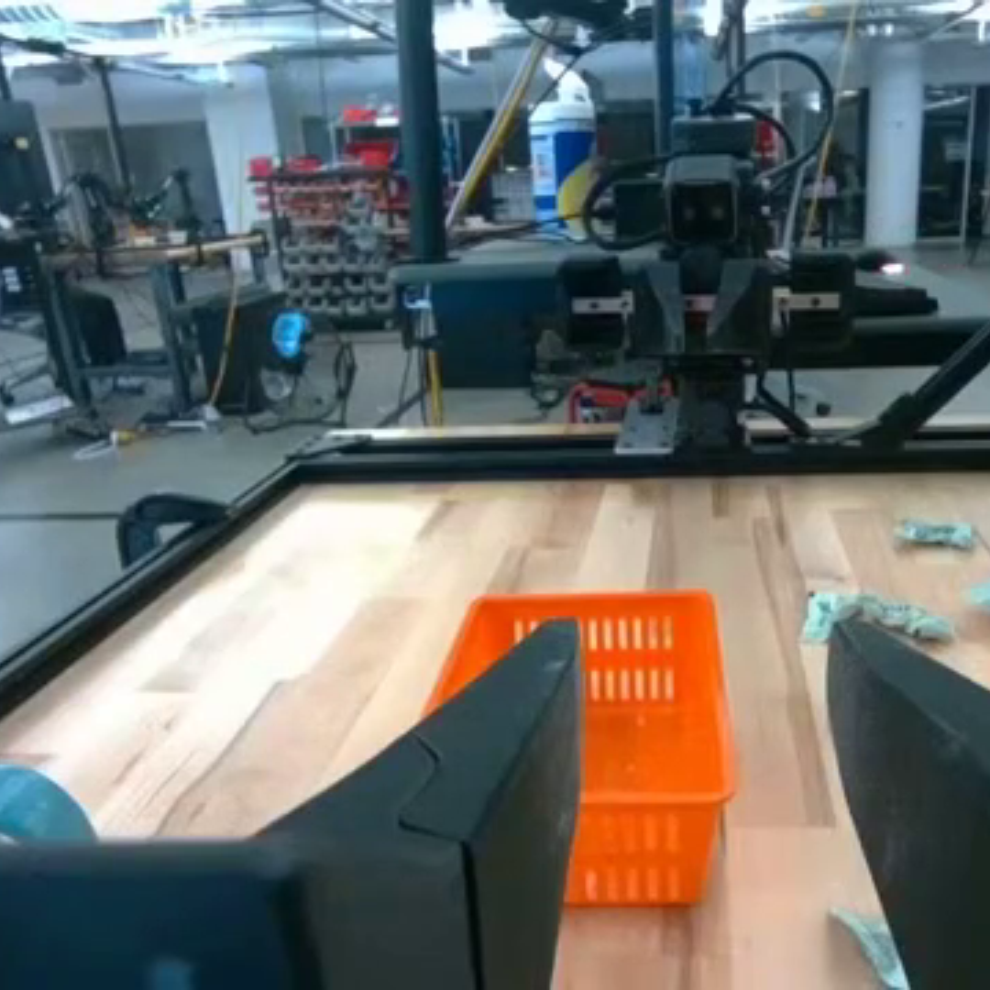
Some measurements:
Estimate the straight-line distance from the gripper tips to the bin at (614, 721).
Distance is 232mm.
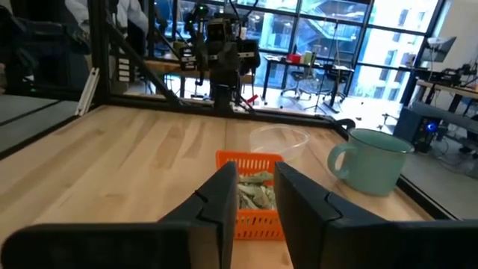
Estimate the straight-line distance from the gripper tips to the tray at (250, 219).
Distance is 197mm.
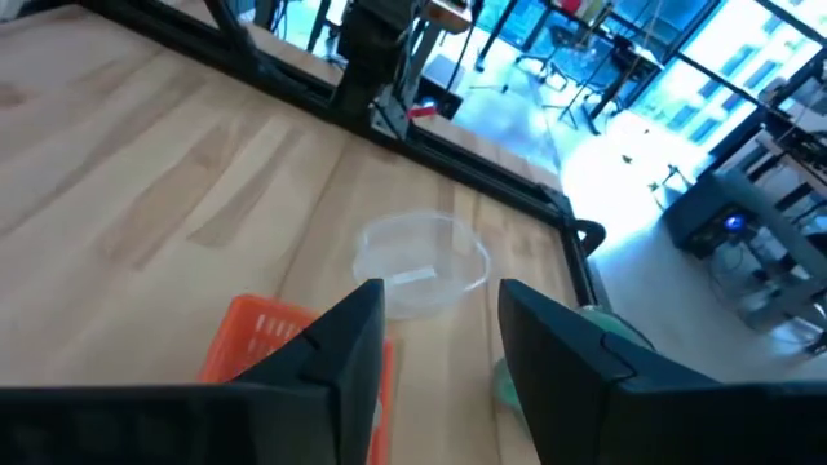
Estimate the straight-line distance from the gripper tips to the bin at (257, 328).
Distance is 215mm.
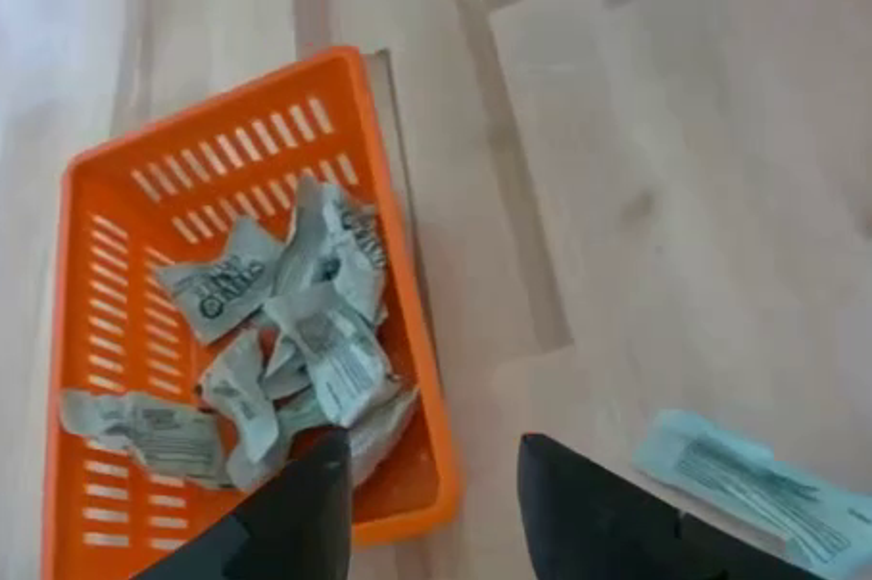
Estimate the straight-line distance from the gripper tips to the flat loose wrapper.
Distance is 105mm.
